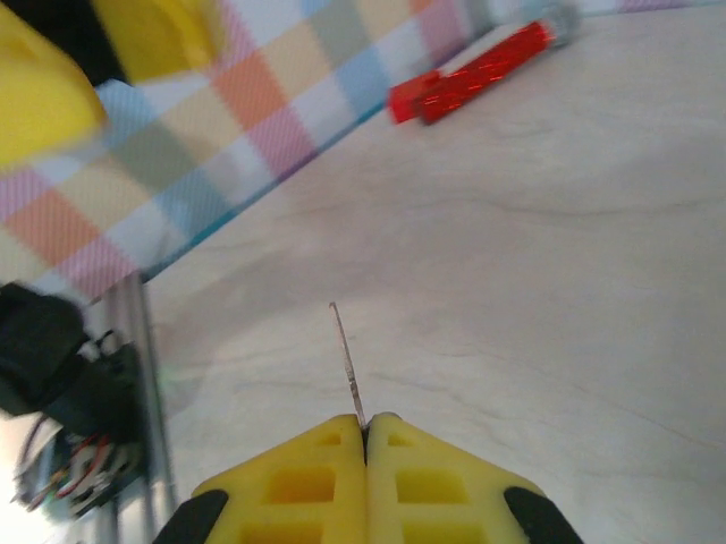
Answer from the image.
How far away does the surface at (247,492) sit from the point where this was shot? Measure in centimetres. Depth: 6.4 cm.
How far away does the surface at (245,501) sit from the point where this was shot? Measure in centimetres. Depth: 6.2 cm.
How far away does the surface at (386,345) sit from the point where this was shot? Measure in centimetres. Depth: 34.2 cm.
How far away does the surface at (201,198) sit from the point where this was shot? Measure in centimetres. Depth: 70.6 cm.
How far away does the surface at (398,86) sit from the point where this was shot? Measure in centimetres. Depth: 64.9 cm.
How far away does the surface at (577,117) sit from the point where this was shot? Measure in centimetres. Depth: 44.0 cm.
